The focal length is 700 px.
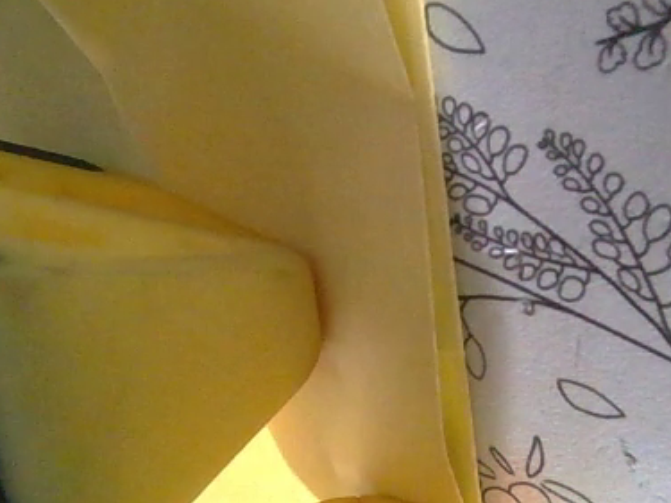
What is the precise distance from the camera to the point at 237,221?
0.290 ft

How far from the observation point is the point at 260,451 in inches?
4.02

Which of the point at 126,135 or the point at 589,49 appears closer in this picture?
the point at 589,49

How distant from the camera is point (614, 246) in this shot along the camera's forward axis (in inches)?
2.36

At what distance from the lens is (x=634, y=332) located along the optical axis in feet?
0.200

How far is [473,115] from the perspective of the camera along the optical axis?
65 mm

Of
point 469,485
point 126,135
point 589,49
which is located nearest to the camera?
point 589,49

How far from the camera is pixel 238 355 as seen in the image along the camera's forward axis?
0.241 feet

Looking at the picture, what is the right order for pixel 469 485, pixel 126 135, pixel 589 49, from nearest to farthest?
pixel 589 49 → pixel 469 485 → pixel 126 135

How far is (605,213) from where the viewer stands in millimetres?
60

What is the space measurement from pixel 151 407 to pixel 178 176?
3.7cm

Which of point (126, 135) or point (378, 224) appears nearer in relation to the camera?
point (378, 224)

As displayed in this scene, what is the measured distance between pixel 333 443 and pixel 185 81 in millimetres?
49

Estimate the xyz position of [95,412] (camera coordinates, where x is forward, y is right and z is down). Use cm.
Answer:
(6.1, -2.1, 1.4)

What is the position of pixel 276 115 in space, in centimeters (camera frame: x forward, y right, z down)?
(7.8, -0.7, -1.5)

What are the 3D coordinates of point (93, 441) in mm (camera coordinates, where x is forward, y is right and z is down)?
(62, -21, 17)

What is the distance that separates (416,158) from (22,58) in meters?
0.076

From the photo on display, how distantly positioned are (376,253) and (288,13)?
1.04 inches

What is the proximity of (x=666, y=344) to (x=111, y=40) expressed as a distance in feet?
0.250

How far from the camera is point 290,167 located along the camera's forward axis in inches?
3.12

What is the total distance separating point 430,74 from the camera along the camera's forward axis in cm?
6.7

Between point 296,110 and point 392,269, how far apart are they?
20mm

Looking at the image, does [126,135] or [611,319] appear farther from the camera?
[126,135]
